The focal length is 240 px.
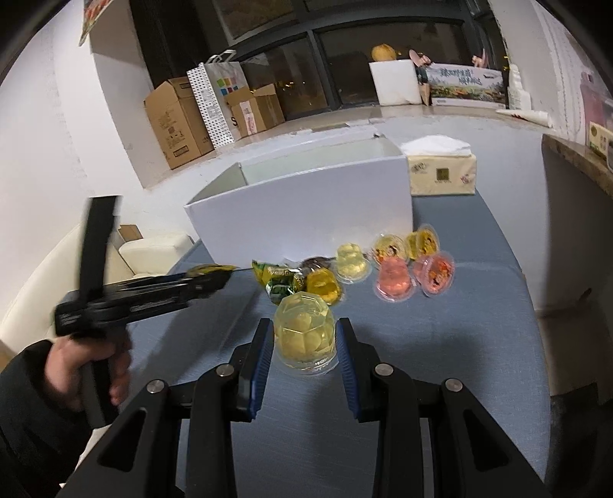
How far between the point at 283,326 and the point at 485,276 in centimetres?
23.2

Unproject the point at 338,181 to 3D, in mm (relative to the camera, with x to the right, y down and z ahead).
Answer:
(37, -87, 235)

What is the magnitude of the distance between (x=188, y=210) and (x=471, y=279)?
35.6 cm

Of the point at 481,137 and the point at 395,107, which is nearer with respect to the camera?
the point at 481,137

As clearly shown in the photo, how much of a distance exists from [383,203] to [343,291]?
0.352 ft

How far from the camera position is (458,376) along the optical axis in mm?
145

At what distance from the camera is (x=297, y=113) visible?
961mm

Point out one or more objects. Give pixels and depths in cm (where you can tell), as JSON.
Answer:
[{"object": "clear yellow jelly cup", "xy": [305, 331]}, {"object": "dotted bag", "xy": [218, 104], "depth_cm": 73.2}, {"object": "tissue box", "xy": [441, 174], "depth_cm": 32.6}]

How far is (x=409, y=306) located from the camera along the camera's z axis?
21.4cm

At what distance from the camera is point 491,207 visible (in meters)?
0.45

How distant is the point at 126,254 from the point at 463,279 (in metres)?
1.43

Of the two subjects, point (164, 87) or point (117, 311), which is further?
point (164, 87)

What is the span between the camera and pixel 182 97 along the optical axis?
0.67 m

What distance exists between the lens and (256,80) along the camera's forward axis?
87.9cm

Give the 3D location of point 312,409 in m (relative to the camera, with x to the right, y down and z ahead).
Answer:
(0.008, 0.117, 0.165)

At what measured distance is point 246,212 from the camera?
27.5cm

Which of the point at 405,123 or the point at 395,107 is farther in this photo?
the point at 395,107

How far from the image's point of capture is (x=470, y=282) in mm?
208
